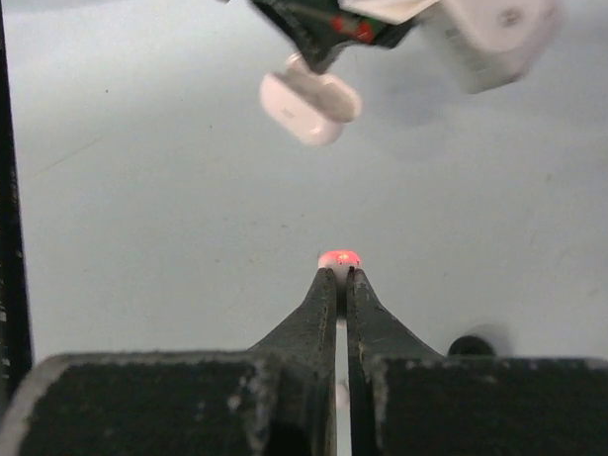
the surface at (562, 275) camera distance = 0.34 m
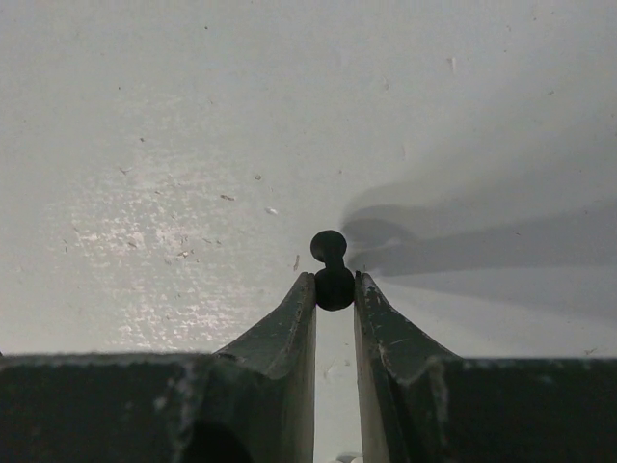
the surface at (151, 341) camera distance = 0.22 m
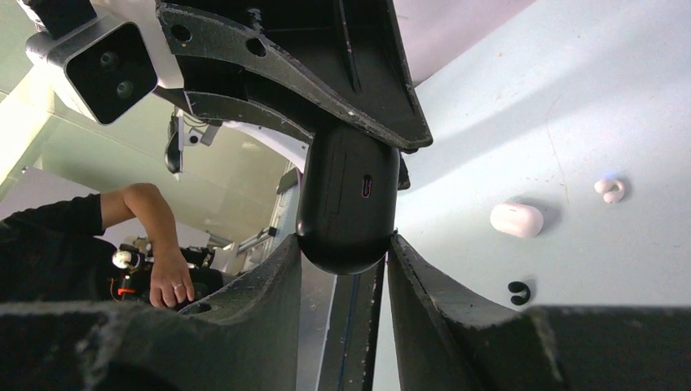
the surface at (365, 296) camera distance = 0.62 m
